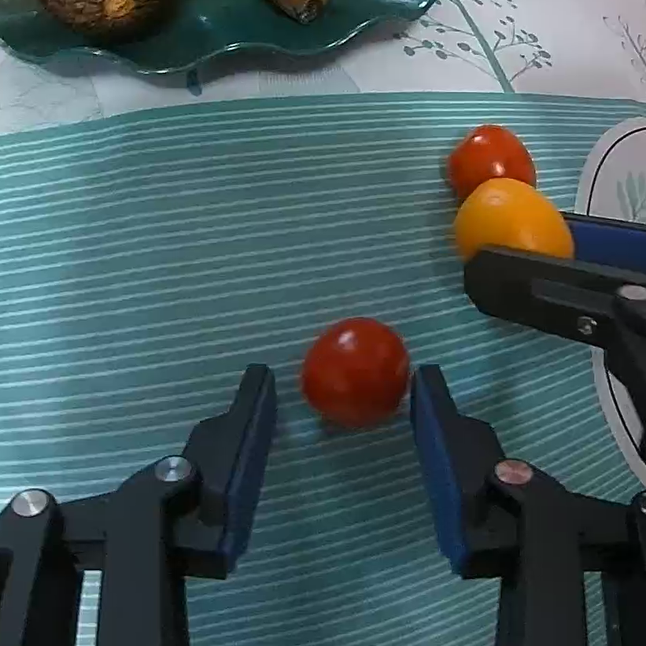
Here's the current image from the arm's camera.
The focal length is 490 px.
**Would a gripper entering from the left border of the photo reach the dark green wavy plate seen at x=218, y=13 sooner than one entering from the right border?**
yes

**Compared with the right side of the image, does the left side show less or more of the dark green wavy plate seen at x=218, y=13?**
more

